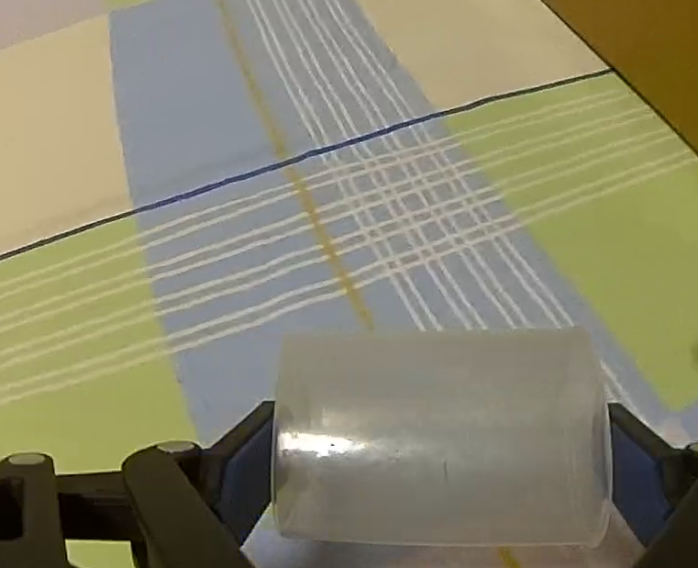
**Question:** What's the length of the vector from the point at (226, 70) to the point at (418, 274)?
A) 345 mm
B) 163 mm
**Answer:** B

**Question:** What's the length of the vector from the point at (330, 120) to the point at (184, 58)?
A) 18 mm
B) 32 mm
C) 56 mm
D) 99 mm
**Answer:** D

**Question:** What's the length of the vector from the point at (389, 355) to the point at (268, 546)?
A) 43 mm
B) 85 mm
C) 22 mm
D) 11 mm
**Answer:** B

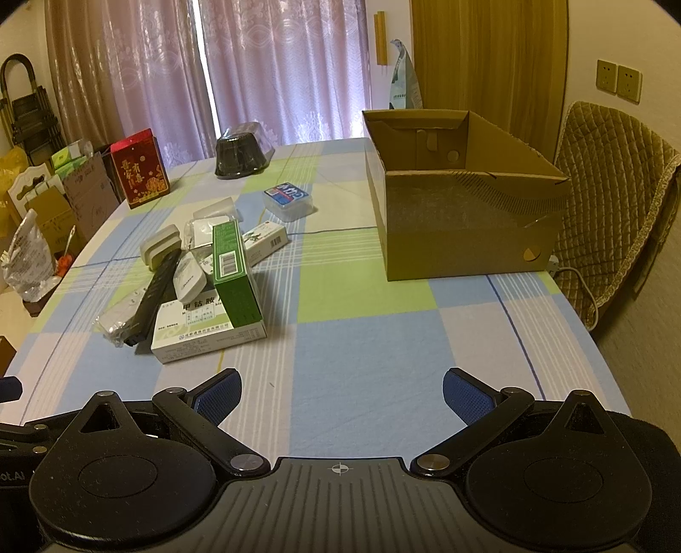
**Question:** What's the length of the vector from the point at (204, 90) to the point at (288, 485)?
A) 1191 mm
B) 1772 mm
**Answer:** B

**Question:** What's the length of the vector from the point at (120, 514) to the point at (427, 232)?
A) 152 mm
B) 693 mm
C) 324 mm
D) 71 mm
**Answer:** C

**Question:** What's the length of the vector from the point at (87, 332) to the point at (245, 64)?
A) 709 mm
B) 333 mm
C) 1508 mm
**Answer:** C

